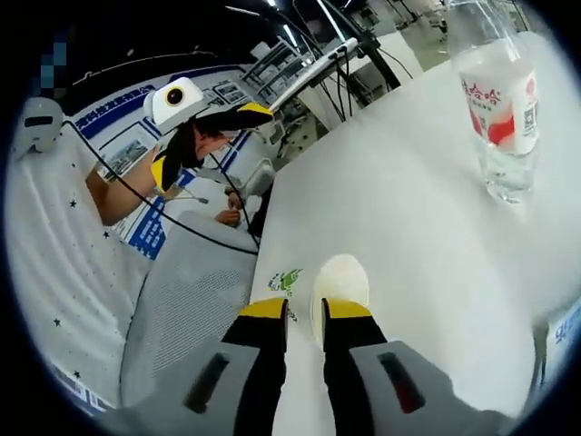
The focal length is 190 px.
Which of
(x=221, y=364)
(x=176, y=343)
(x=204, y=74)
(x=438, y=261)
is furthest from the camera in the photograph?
(x=204, y=74)

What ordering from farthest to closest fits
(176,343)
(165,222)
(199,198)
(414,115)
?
(199,198)
(165,222)
(414,115)
(176,343)

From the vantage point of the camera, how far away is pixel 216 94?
2.713m

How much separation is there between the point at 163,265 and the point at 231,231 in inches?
5.72

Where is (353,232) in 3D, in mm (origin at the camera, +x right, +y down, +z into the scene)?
(57, 23, 203)

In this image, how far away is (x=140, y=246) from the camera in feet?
3.380

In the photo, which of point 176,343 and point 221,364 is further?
point 176,343

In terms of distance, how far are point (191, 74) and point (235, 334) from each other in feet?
12.752

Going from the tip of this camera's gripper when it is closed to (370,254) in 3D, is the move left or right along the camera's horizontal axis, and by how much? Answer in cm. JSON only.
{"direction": "right", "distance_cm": 5.5}

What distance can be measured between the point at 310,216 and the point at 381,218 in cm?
11.4

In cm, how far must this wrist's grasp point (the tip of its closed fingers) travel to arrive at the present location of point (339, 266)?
2.4

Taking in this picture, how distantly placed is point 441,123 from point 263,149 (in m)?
2.931

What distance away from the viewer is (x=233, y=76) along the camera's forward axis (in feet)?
11.180

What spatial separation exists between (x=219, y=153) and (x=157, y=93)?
89.51 inches

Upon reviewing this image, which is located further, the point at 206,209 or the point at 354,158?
the point at 206,209

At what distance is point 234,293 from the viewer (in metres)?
0.268

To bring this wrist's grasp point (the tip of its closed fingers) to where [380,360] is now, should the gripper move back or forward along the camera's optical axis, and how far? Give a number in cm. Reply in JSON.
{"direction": "back", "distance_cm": 7.8}

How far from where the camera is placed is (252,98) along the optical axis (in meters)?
3.606

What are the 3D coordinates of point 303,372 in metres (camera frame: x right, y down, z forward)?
(0.002, 0.151, 0.132)

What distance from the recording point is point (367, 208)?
21.0 cm

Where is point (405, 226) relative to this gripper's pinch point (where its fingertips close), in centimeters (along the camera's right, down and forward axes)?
(8.6, -4.1, 3.3)

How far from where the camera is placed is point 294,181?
1.283 feet

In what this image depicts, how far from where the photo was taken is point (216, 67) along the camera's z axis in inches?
118.11

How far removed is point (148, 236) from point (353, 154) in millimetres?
1510

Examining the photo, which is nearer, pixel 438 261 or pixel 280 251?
pixel 438 261

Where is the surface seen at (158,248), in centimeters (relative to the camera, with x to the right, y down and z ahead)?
(-108.8, 28.1, 114.8)

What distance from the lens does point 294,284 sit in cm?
13.2
